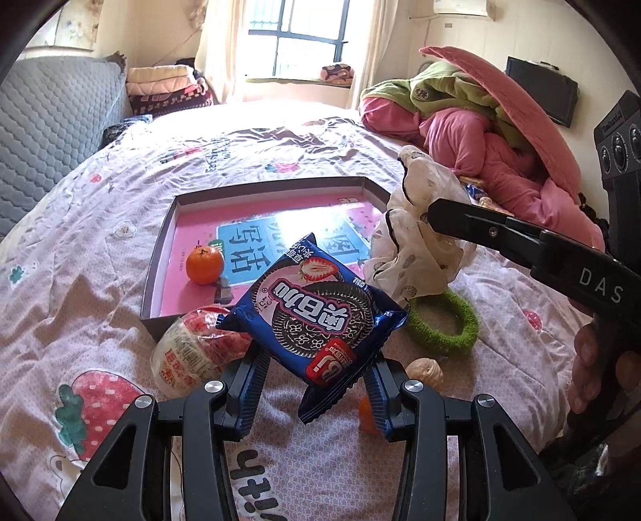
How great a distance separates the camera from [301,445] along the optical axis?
132mm

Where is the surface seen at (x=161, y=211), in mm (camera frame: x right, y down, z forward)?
(-230, -95, 307)

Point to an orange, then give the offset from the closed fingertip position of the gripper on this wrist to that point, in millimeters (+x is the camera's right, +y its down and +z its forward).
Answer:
(204,265), offset (-100, -43, 76)

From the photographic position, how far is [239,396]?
0.07 metres

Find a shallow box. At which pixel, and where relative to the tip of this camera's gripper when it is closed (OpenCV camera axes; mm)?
(160, 256), offset (-161, -54, 88)

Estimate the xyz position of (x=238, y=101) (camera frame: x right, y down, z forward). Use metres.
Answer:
(-0.794, -1.765, 1.967)

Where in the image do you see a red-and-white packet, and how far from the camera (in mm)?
(192, 353), 120 mm

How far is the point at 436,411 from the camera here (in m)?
0.06

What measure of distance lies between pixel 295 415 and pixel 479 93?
0.95m

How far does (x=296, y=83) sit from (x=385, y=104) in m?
2.04

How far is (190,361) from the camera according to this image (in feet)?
0.39

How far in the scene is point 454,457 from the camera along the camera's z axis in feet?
0.39

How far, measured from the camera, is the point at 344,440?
137 millimetres

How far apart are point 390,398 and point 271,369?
11.0 centimetres

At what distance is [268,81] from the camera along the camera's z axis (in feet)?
6.76

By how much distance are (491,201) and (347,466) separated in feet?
1.95

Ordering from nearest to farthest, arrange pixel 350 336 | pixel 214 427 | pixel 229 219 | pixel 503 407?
1. pixel 214 427
2. pixel 350 336
3. pixel 503 407
4. pixel 229 219

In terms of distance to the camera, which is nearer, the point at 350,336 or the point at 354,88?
the point at 350,336

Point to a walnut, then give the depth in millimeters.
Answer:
(426,371), 155 millimeters

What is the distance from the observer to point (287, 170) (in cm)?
44.8

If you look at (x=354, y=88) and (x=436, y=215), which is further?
(x=354, y=88)

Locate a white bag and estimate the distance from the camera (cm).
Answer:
(412, 256), 12.1 cm

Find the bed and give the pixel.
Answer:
(99, 224)
